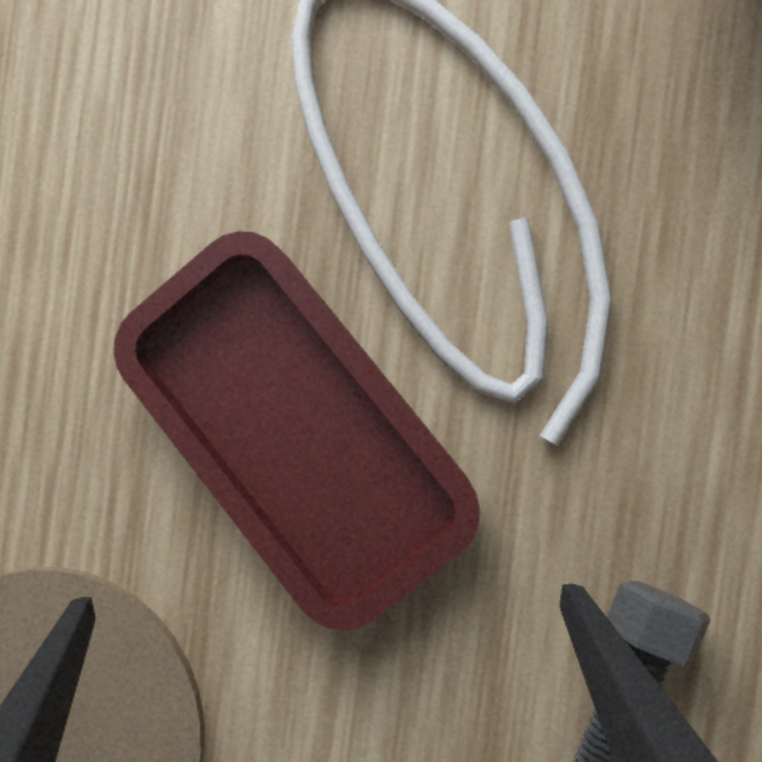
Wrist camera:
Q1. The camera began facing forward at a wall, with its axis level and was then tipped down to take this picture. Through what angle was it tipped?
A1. 87 degrees

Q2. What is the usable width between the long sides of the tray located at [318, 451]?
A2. 0.04 m

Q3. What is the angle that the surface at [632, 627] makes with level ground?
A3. 60 degrees

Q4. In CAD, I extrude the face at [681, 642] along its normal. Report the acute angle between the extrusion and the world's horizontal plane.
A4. 89 degrees

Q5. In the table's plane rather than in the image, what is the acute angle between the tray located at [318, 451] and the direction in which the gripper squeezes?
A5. 53 degrees

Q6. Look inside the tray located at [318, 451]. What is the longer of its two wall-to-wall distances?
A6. 0.09 m

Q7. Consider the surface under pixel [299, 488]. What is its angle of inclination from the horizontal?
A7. 0 degrees

